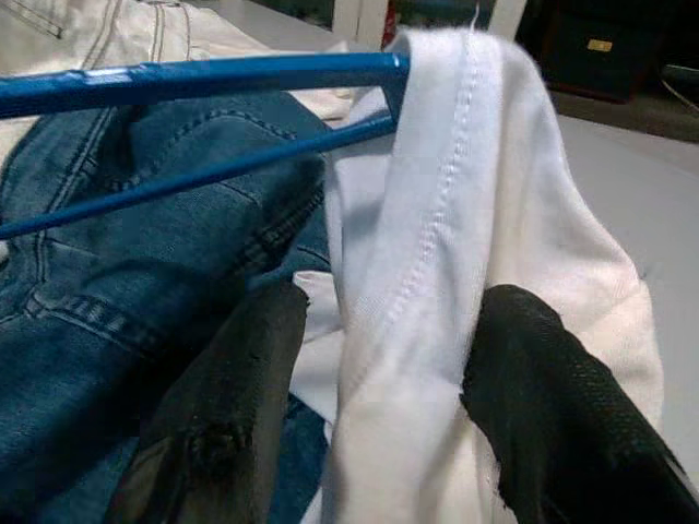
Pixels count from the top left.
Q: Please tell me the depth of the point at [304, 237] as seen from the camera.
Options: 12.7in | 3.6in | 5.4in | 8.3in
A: 8.3in
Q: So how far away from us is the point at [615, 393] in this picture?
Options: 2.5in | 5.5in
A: 2.5in
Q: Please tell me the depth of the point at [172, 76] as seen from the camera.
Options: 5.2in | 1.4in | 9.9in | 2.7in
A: 2.7in
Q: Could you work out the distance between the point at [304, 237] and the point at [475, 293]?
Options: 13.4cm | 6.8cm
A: 13.4cm
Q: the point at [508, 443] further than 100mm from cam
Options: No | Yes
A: No
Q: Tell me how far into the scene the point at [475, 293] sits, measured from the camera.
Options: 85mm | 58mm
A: 85mm
